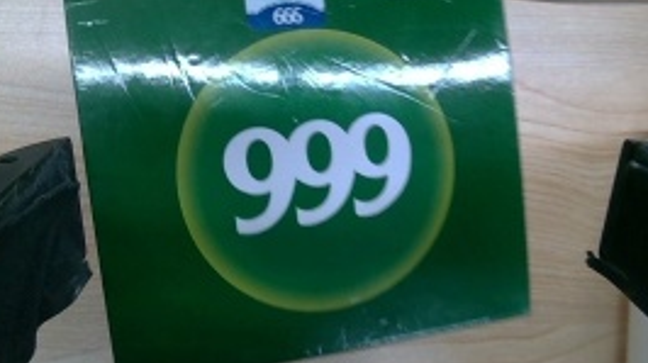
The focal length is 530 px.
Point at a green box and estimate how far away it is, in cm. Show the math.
Location: (295, 93)
Edge pixels: (91, 191), (516, 136)
Size in pixels = sqrt((516 - 91)^2 + (191 - 136)^2) = 429 px
Physical size ≈ 8.1 cm
Distance from the camera = focal length * physical size / size in pixels = 530 * 8.1 / 429 = 10.0 cm
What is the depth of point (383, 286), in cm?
10.4
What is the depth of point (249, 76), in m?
0.098
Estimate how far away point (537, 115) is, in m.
0.193
